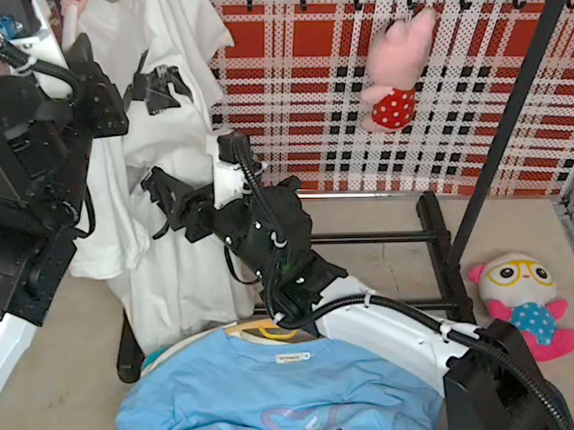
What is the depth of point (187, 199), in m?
0.73
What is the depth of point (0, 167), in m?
0.41
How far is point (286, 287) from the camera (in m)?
0.70
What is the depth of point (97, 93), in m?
0.52
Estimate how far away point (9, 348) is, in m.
0.44
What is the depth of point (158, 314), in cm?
94.7
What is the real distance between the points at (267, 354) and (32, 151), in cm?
54.0
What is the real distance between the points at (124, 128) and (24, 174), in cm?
14.1
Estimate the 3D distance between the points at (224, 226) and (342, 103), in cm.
49.3
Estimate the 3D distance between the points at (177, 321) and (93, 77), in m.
0.50
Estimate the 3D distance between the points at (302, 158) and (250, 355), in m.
0.51
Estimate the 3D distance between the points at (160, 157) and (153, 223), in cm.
10.2
